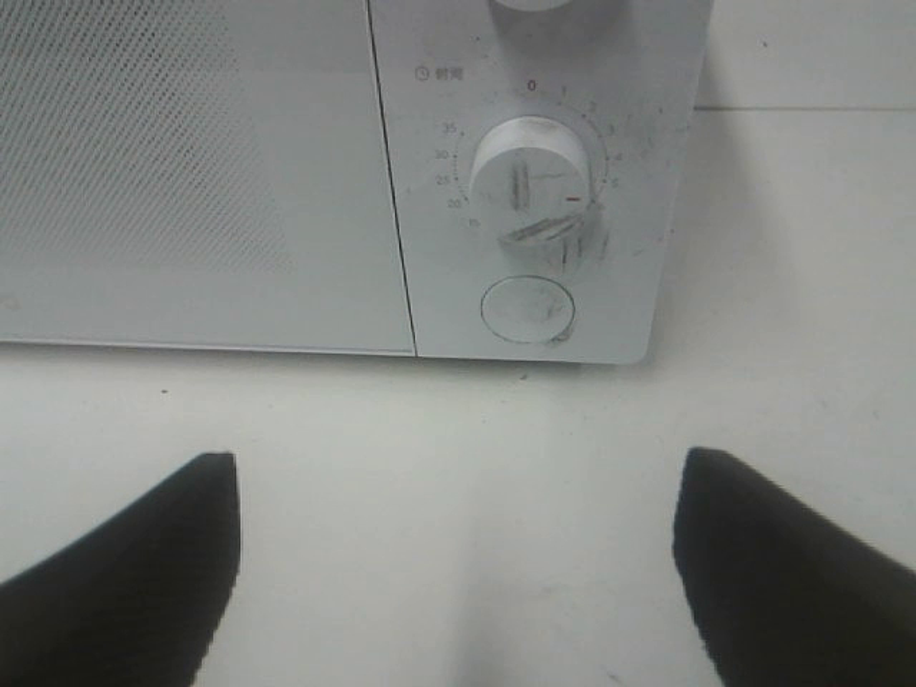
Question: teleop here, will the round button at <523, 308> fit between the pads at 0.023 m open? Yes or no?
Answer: No.

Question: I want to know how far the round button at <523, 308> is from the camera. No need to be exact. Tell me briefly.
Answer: The camera sees the round button at <523, 308> at a depth of 27 cm.

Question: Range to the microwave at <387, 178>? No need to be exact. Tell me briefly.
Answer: The camera is separated from the microwave at <387, 178> by 24 cm.

